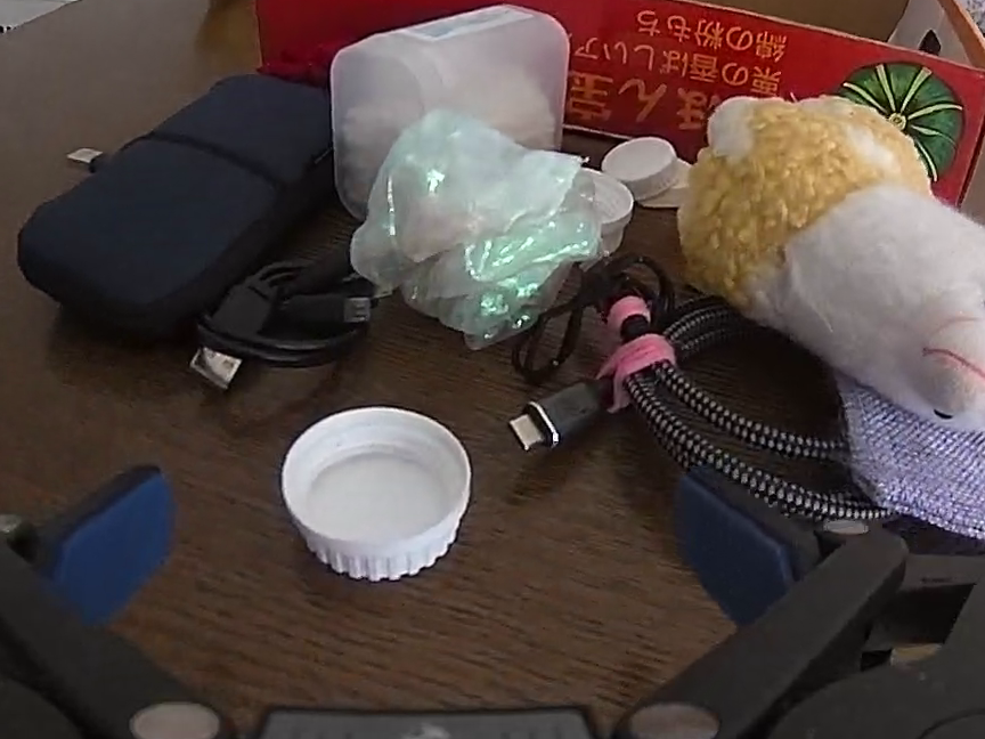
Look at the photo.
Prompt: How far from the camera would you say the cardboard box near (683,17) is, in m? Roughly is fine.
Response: Its depth is about 0.30 metres.

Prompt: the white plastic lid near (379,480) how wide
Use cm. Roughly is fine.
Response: The white plastic lid near (379,480): about 4 centimetres.

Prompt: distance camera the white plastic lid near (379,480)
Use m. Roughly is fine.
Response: Roughly 0.19 metres.

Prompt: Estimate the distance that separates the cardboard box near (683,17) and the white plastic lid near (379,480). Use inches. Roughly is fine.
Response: The distance is about 8 inches.

